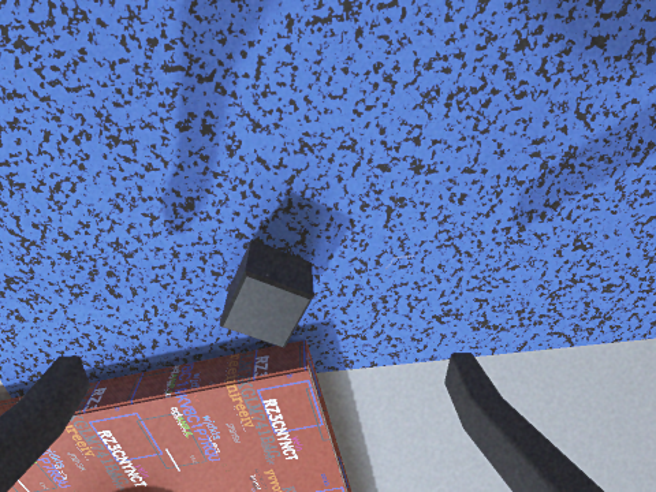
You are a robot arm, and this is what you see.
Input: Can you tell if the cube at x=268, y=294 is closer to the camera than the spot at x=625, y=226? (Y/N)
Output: Y
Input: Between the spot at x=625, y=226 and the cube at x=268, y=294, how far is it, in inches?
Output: 5.1 inches or so.
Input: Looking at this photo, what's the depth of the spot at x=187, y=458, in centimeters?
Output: 17.2 centimeters, roughly.
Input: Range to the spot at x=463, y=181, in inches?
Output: It's roughly 5.5 inches from the lens.
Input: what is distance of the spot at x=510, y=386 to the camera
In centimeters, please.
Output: The depth is 18.8 centimeters.
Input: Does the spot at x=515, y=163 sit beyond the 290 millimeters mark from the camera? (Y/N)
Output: N
